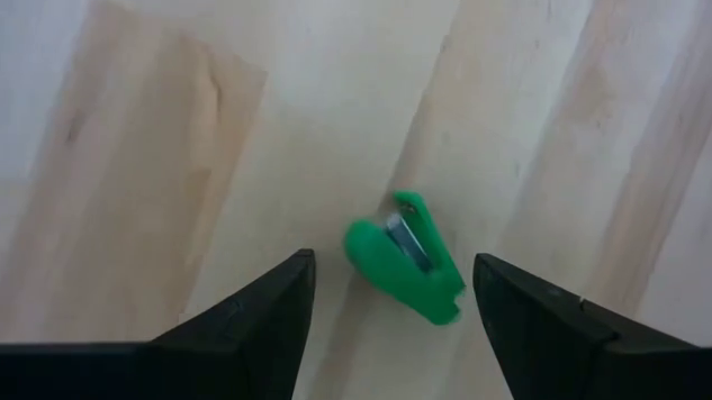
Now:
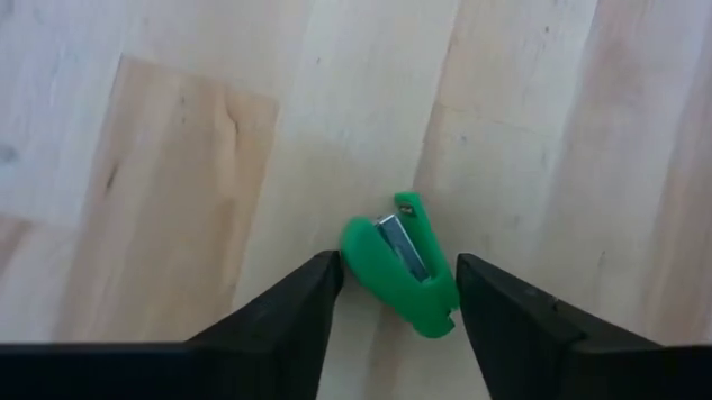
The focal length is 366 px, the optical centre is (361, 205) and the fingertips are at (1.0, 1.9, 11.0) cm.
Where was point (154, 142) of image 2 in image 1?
[126, 97]
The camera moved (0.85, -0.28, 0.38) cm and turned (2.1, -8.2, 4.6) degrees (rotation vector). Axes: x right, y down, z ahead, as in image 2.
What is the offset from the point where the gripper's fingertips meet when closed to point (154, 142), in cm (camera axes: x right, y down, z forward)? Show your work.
Match in image 1: (126, 97)
Lens distortion: small
Without the rotation = (126, 97) rotated by (-2.1, 8.2, -4.6) degrees = (189, 135)
Shift in x = 189 - 154 = 35 px
Pixels from centre = 189 - 361 = -172 px
Depth = (focal length * move right - pixels from centre * move ahead) / shift = (366 * 0.85 - (-172) * 0.38) / 35 = (311.1 - (-65.36)) / 35 = 376.46 / 35 = 10.8 cm
Right of the camera = (x - centre x) * depth / focal length = (154 - 361) * 10.8 / 366 = -6.1 cm
Down from the camera = (y - centre y) * depth / focal length = (142 - 205) * 10.8 / 366 = -1.9 cm
From the fingertips = (right, down, depth) - fingertips = (-6.1, -1.9, 10.8) - (1.0, 1.9, 11.0) = (-7.1, -3.8, -0.2) cm
Between the fingers? no
